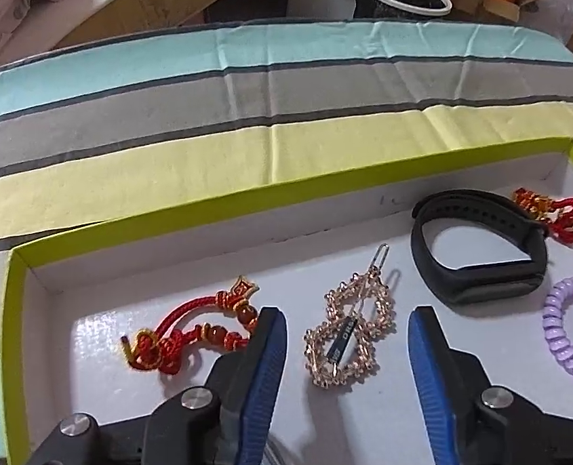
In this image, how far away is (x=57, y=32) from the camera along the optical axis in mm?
543

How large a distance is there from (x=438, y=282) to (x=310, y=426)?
0.076 metres

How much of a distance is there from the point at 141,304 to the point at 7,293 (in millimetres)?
55

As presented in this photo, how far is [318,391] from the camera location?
143 millimetres

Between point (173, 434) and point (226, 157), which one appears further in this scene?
point (226, 157)

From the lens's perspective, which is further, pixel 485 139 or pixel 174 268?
pixel 485 139

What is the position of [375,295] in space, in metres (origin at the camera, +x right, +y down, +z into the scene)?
(0.035, 0.026, 0.162)

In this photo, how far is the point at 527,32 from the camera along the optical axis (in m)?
0.318

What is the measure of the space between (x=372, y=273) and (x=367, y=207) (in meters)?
0.030

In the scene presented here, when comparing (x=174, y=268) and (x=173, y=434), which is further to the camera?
(x=174, y=268)

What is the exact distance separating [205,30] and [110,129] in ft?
0.361

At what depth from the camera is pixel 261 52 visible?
0.262 m

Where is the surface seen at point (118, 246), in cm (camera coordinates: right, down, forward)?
(-6.5, 0.6, 15.2)

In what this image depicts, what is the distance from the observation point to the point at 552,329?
0.152 metres

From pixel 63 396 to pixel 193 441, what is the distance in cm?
9.8

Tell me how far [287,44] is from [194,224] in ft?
0.566

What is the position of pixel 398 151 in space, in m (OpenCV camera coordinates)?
(0.060, -0.044, 0.217)

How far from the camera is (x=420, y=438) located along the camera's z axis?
0.433 feet

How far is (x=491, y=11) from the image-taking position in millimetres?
1111

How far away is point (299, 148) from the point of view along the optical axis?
21.4cm

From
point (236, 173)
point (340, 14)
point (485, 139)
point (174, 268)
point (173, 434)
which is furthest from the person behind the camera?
point (340, 14)

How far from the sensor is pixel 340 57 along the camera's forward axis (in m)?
0.265

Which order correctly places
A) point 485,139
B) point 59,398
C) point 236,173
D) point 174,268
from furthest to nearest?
point 485,139 > point 236,173 > point 174,268 > point 59,398
